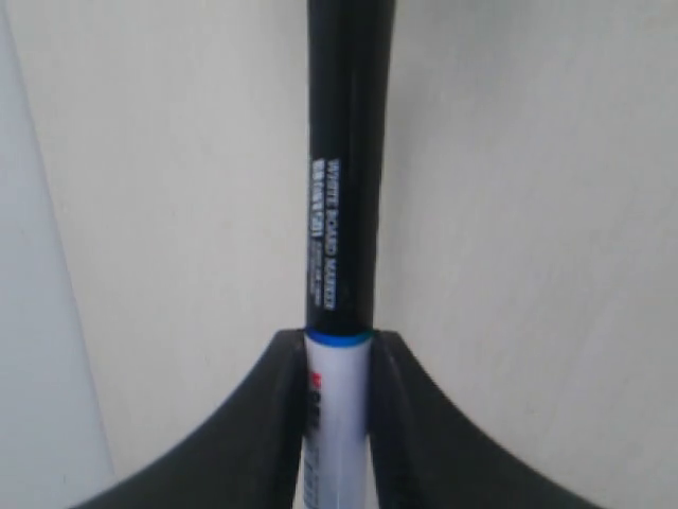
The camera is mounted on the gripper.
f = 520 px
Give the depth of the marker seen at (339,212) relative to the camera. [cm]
About 9.0 cm.

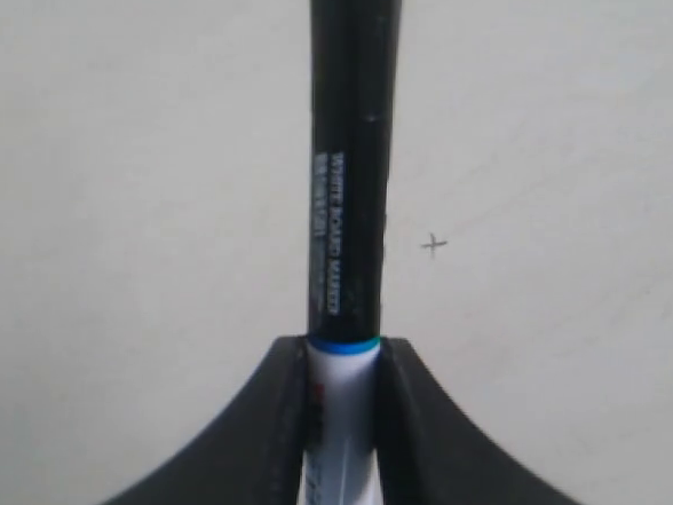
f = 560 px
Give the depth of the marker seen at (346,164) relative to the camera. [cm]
About 8.8 cm.

